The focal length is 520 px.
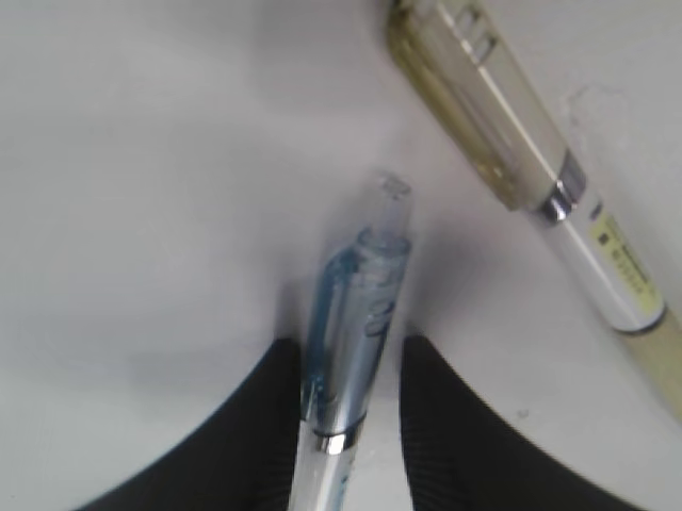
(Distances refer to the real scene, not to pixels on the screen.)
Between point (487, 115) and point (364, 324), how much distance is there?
52 mm

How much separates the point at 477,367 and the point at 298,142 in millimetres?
72

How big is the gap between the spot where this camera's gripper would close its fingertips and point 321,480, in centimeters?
3.4

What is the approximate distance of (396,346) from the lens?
126 millimetres

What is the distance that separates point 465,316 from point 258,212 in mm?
55

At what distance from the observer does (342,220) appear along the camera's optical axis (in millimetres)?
113

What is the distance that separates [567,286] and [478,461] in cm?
6.3

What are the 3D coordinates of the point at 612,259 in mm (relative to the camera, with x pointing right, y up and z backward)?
(55, -4, -107)

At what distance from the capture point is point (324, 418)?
12.6 cm

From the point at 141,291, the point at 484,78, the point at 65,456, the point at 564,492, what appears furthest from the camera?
the point at 65,456

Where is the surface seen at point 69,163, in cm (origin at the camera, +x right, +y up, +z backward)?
(-5.6, 1.5, -10.7)

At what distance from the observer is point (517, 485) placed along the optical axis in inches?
2.59

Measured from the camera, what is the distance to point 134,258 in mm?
116

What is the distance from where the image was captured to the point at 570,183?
100mm

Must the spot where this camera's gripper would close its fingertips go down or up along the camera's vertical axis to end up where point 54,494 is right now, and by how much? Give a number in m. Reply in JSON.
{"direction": "down", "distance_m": 0.040}

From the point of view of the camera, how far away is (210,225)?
0.372ft

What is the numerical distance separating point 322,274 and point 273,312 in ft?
0.053

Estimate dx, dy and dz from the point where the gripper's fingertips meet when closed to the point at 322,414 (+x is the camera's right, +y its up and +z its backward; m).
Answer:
(-0.007, -0.011, -0.005)

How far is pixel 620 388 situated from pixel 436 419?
7.7 cm

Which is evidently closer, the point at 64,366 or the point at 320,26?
the point at 320,26

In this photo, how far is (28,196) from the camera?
11.0 centimetres

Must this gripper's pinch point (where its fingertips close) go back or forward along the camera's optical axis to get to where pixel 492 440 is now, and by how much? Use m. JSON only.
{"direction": "back", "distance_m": 0.043}

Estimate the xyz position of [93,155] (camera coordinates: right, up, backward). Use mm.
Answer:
(-51, 17, -107)

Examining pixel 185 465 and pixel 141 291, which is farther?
pixel 141 291

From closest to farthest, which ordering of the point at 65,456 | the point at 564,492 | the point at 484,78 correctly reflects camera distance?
the point at 564,492 < the point at 484,78 < the point at 65,456

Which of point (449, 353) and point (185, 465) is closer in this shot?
point (185, 465)

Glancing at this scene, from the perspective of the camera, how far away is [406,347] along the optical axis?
0.112m
